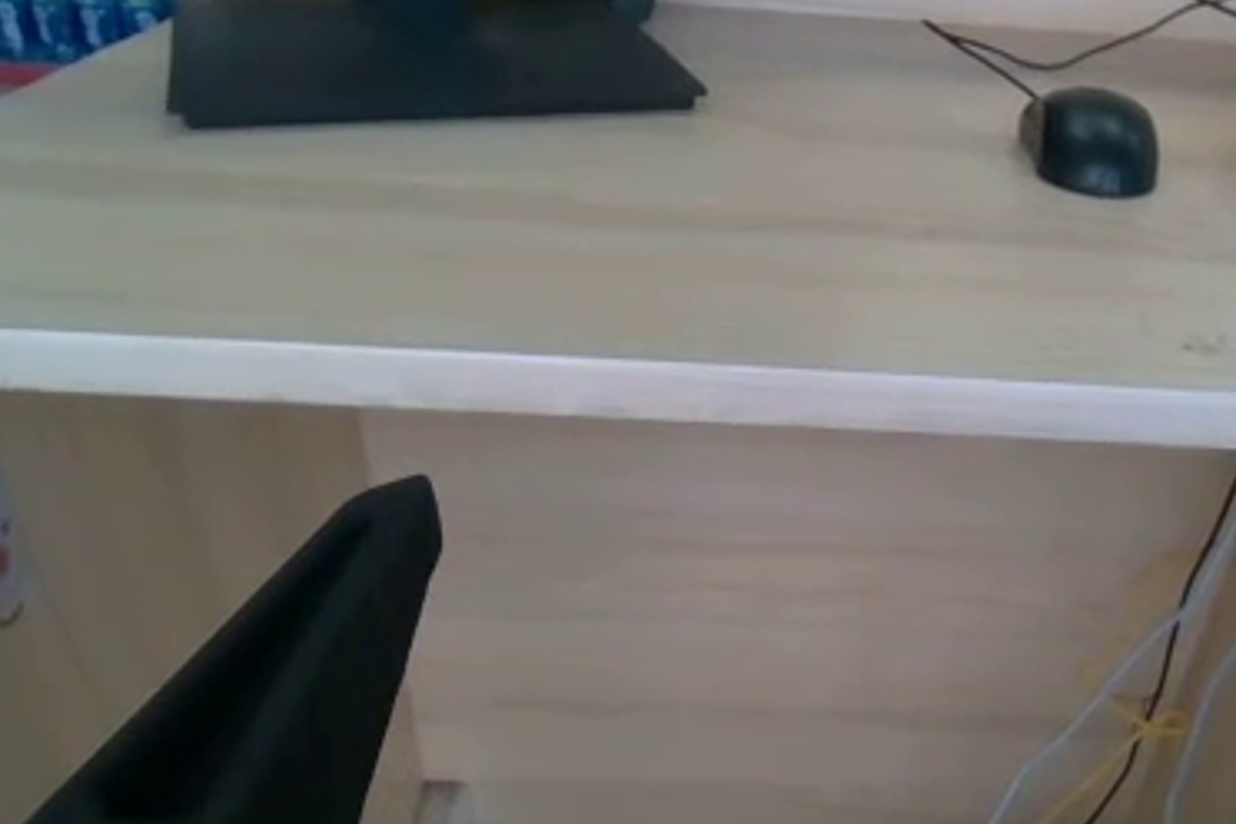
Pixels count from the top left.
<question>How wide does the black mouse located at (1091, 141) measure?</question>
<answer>5.5 centimetres.</answer>
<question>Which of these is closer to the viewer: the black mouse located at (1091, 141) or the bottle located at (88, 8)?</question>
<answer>The black mouse.</answer>
